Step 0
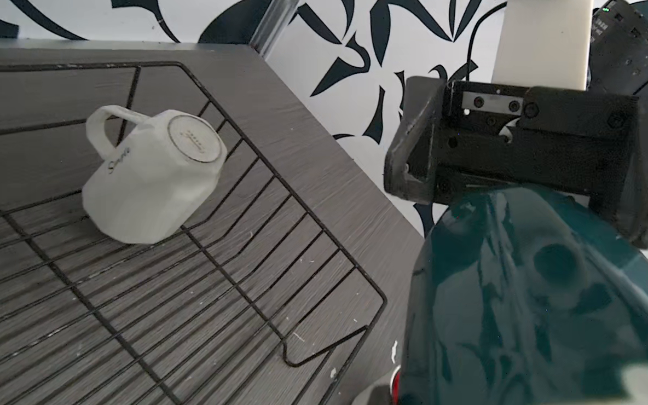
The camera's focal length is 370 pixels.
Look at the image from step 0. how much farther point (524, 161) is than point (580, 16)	1.3 inches.
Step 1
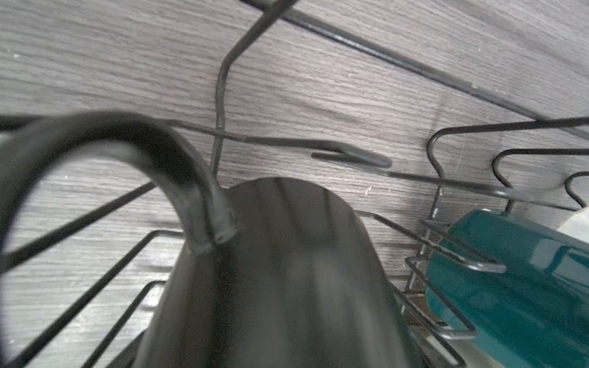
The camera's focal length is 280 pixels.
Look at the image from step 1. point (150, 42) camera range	4.9 inches.
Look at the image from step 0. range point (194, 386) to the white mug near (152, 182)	6.9 inches.
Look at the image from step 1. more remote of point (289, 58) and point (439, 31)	Point (439, 31).
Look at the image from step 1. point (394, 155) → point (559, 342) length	4.7 inches.
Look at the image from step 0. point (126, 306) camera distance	15.0 inches.
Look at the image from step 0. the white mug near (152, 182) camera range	13.4 inches.
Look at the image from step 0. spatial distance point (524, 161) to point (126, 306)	14.3 inches.
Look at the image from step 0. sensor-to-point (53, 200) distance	15.9 inches.
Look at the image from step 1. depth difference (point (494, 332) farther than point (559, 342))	1.0 inches.
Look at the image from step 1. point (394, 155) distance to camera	7.7 inches.
